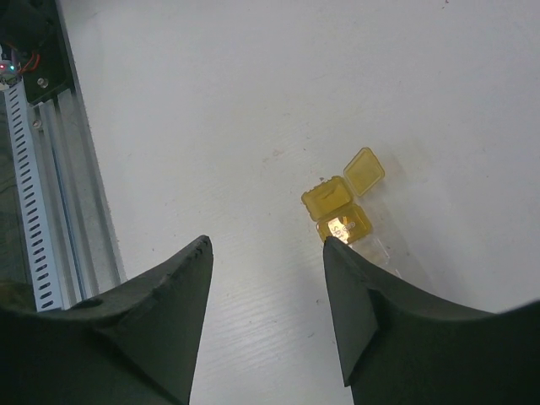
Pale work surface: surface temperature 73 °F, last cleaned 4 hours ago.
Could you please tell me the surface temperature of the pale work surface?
73 °F

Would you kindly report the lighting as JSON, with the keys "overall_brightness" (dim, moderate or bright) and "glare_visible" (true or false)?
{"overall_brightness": "moderate", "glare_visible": true}

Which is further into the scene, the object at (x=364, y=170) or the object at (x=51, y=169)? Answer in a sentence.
It's the object at (x=51, y=169).

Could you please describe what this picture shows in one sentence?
Two dark gripper fingers are above a pale, flat surface holding a few small, translucent yellow pieces, with a slotted metal strip along the left side.

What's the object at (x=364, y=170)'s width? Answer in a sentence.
I'd estimate 2.7 cm.

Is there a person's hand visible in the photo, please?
No, there isn't.

